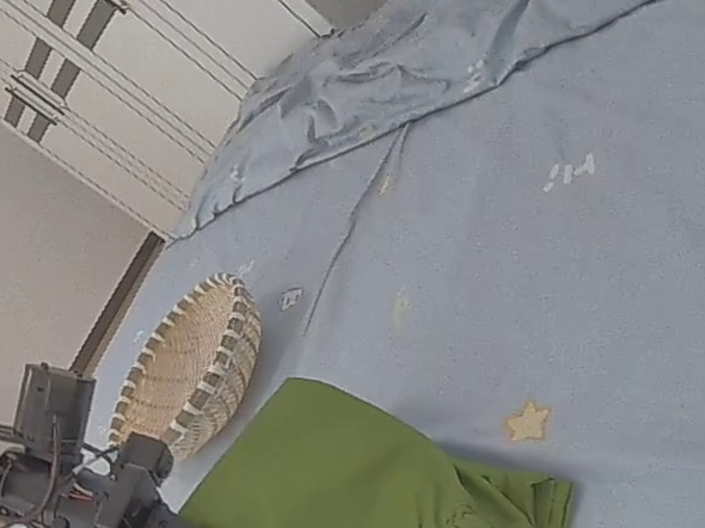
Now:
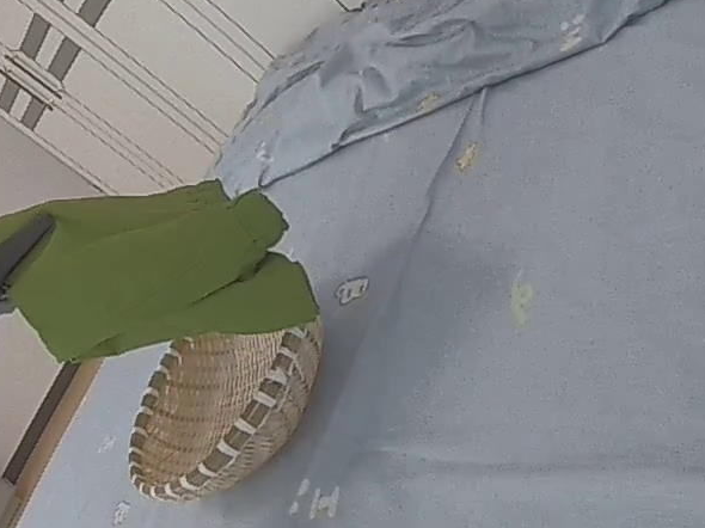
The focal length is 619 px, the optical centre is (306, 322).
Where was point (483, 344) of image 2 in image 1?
[369, 344]
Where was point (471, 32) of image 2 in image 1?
[398, 73]
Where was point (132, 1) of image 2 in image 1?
[125, 28]
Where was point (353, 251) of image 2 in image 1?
[294, 265]
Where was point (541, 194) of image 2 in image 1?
[428, 221]
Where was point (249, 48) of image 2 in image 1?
[233, 71]
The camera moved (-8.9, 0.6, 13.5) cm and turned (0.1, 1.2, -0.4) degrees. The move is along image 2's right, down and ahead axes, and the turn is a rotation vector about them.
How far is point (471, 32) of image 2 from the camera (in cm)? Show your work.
In image 1: (398, 73)
Lens distortion: too large to triangulate
Depth by eye ≈ 71.1 cm
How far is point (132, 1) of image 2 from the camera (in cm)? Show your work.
In image 1: (125, 28)
Lens distortion: too large to triangulate
Depth by eye ≈ 155.9 cm
